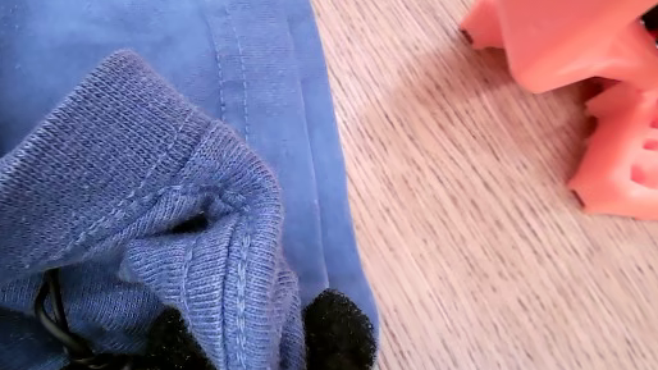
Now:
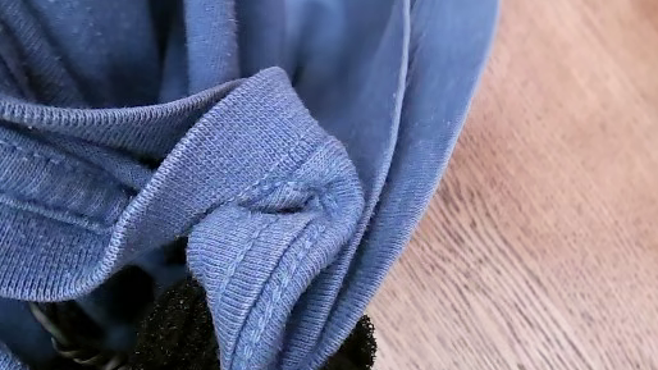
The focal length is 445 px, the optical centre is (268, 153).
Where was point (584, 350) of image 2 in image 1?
out of view
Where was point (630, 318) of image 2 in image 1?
out of view
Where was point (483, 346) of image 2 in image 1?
out of view
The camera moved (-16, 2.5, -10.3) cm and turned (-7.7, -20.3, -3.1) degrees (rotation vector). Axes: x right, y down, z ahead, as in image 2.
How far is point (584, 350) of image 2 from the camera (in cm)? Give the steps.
Match in image 1: out of view, so can't triangulate
Estimated depth ≈ 20.7 cm
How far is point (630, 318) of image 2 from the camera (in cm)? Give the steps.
Match in image 1: out of view, so can't triangulate
Estimated depth ≈ 20.8 cm
